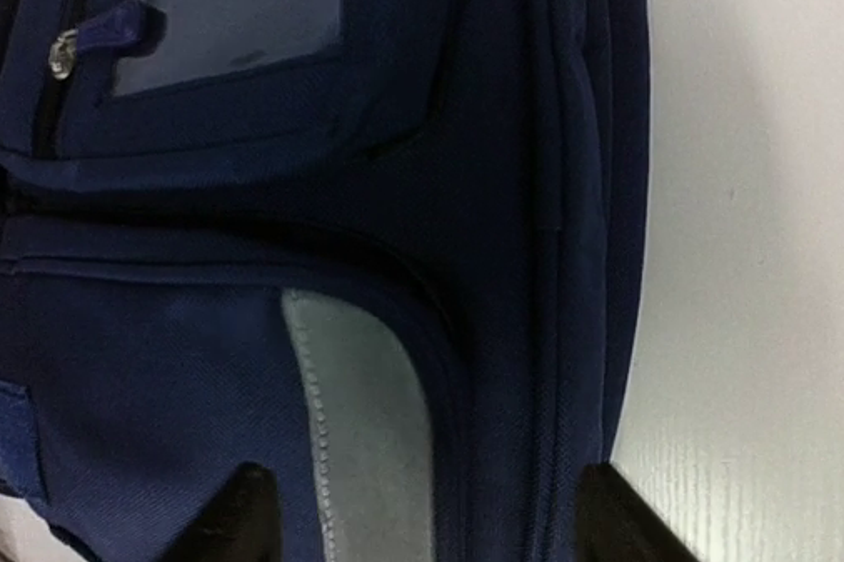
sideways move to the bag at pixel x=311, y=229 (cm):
left 2.5
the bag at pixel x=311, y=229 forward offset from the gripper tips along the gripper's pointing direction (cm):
2.9
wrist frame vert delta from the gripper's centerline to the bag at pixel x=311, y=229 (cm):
up 3.7
